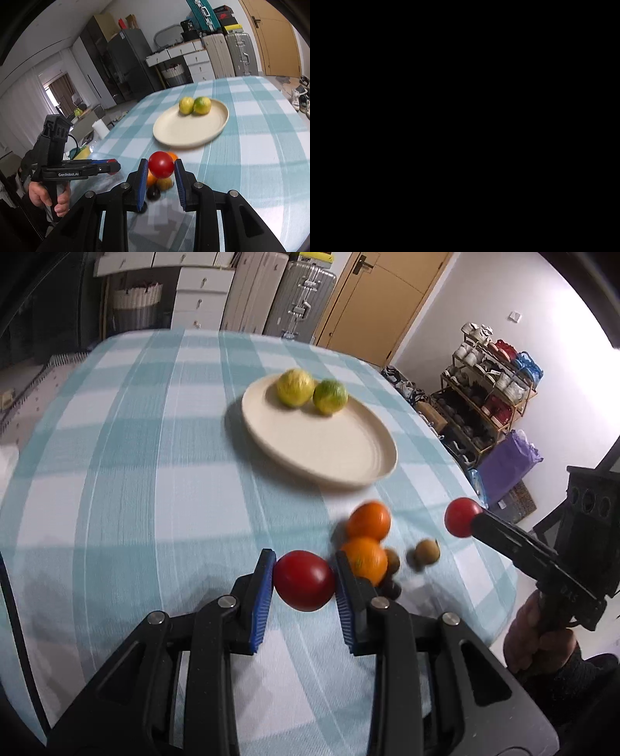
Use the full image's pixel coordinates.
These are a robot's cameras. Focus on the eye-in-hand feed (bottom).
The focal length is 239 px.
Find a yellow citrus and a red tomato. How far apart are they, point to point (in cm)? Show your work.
Yellow citrus: at (296, 388), depth ~ 31.6 cm
Red tomato: at (304, 580), depth ~ 10.5 cm
Gap in the image plane ~ 19.4 cm
Depth gap = 31.6 - 10.5 = 21.1 cm
Straight-line distance = sqrt(gap in the image plane**2 + depth gap**2) = sqrt(19.4**2 + 21.1**2) = 28.7 cm
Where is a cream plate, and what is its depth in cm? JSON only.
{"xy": [329, 445], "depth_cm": 32.0}
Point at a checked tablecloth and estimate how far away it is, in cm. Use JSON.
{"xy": [136, 492], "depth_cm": 18.8}
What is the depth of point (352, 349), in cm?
238.6
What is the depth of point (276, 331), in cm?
154.7
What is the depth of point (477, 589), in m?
0.270
